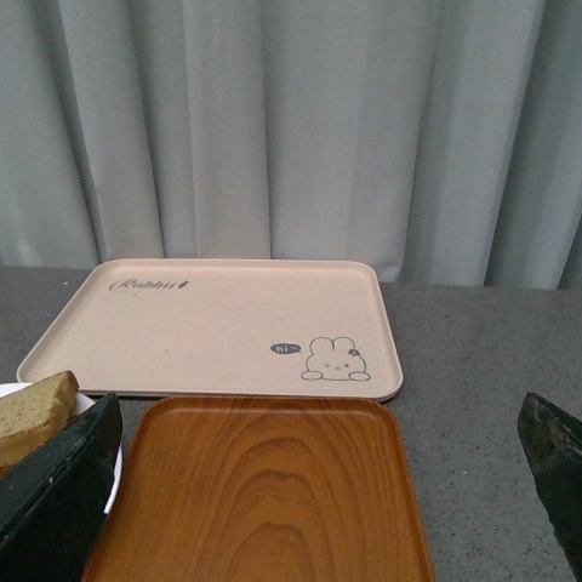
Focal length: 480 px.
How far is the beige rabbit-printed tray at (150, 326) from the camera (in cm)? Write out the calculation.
Real size: about 37.9 cm
Opposite edges: (51, 325), (389, 330)
Size in pixels = sqrt((389 - 51)^2 + (330 - 325)^2) = 338 px
Depth = focal length * real size / size in pixels = 480 * 37.9 / 338 = 53.8 cm
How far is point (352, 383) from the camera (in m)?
0.469
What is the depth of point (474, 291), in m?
0.622
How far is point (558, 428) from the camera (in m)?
0.087
